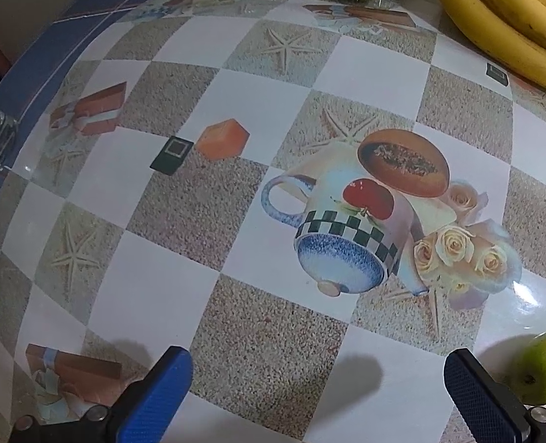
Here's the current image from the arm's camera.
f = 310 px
Going straight from the surface at (x=496, y=85) to the surface at (x=296, y=431) covers 262 millimetres.
Of the surface at (x=336, y=36) and the surface at (x=268, y=185), nearest the camera position is the surface at (x=268, y=185).
Of the surface at (x=537, y=59) and the surface at (x=459, y=315), the camera is closer to the surface at (x=459, y=315).
From the viewpoint of this photo, the surface at (x=296, y=431) is 116 millimetres away.
The surface at (x=195, y=180) is at a depth of 167 millimetres.
